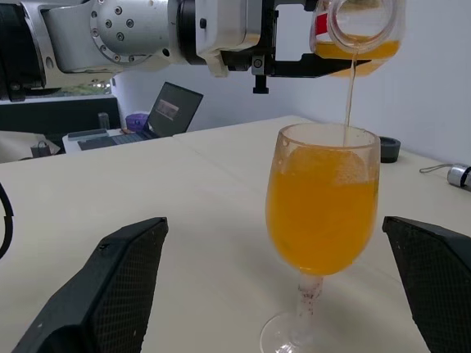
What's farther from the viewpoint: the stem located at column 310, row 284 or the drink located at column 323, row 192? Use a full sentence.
Between the stem located at column 310, row 284 and the drink located at column 323, row 192, the object deeper in the scene is the stem.
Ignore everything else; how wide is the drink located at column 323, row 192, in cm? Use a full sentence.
For the drink located at column 323, row 192, the width is 7 cm.
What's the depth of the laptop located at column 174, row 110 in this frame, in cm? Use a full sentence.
Looking through the camera, the laptop located at column 174, row 110 is about 118 cm away.
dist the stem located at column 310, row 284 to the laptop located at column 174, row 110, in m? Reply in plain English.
Straight-line distance, the stem located at column 310, row 284 to the laptop located at column 174, row 110: 1.06 m.
